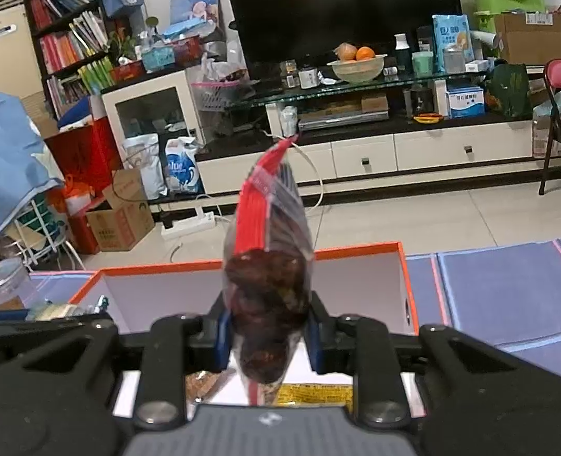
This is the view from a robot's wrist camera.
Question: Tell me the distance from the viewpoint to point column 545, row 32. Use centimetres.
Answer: 113.5

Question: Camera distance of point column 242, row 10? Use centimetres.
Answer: 156.0

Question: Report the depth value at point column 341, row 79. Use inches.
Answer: 55.8

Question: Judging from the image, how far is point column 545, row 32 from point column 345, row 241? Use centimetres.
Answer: 118.5

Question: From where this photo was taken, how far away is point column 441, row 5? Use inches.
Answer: 52.5

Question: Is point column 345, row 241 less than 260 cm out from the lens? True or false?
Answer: True.

